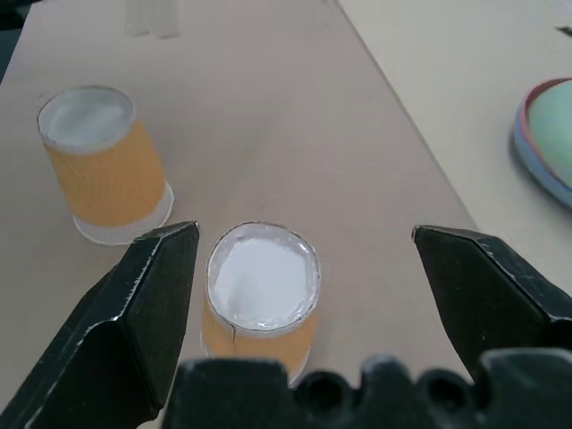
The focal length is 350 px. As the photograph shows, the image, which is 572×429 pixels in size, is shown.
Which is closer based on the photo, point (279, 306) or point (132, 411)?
point (132, 411)

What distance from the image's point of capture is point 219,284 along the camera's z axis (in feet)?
0.494

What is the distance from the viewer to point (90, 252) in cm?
25.2

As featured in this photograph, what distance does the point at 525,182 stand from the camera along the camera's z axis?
0.354 meters

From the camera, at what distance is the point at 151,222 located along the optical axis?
25.1 cm

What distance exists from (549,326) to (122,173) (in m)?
0.210

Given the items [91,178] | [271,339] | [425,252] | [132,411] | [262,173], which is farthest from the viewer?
[262,173]

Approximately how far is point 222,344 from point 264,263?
40mm

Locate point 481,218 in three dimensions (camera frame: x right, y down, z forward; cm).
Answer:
(18.1, 0.4, 31.8)

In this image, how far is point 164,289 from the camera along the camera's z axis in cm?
7.2

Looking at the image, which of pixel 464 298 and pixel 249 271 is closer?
pixel 464 298

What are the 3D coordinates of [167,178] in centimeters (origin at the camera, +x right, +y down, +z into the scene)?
(-9.6, -3.0, 29.6)

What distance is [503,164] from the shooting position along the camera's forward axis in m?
0.366

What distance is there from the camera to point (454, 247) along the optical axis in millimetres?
81

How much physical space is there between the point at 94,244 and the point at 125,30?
0.979ft

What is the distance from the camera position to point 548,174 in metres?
0.311

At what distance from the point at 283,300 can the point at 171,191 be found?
157 millimetres

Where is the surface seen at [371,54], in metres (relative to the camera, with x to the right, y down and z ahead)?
(0.119, -0.210, 0.464)

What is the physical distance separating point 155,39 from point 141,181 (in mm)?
277

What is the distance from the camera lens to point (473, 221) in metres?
0.314

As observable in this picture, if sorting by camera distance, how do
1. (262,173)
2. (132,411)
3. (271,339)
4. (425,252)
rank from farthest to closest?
(262,173) → (271,339) → (425,252) → (132,411)

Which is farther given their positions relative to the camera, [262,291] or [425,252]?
[262,291]

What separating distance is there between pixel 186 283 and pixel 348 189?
0.247 metres
